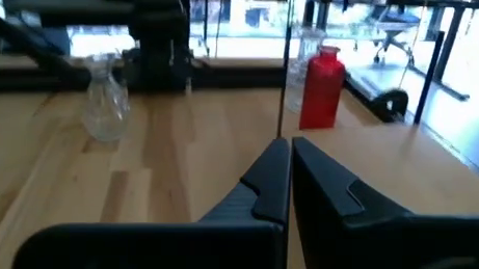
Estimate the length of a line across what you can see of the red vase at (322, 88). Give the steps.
Actual span ~ 5.2 cm
Opposite edges: (304, 86), (340, 91)
Span in the image = sqrt((340 - 304)**2 + (91 - 86)**2) = 36 px
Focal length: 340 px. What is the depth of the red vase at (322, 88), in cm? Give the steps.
Depth = focal length * actual span / span in the image = 340 * 5.2 / 36 = 49.1 cm
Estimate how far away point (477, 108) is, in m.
2.77
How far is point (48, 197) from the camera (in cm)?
35.0
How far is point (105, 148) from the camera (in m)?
0.44
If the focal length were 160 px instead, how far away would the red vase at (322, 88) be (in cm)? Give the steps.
Depth = focal length * actual span / span in the image = 160 * 5.2 / 36 = 23.1 cm
